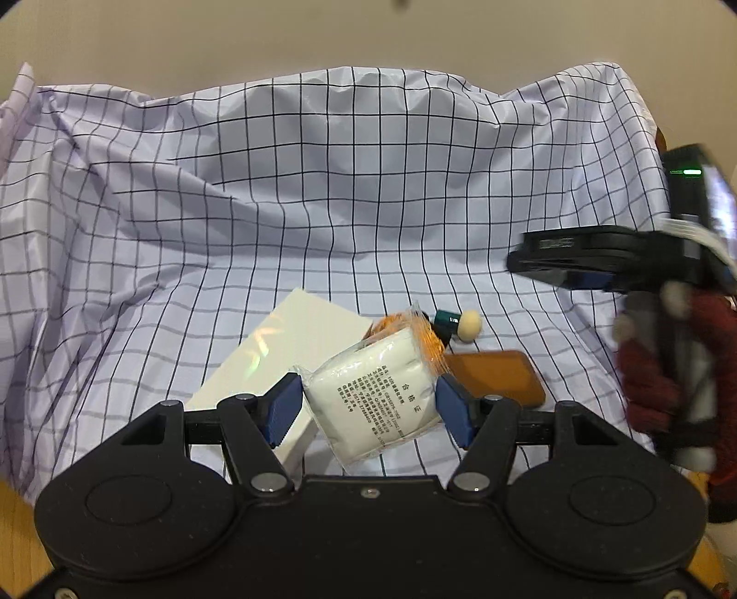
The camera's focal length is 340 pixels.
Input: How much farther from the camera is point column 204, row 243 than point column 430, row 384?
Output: 27.7 cm
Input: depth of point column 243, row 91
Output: 33.8 cm
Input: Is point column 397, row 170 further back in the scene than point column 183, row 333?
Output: yes
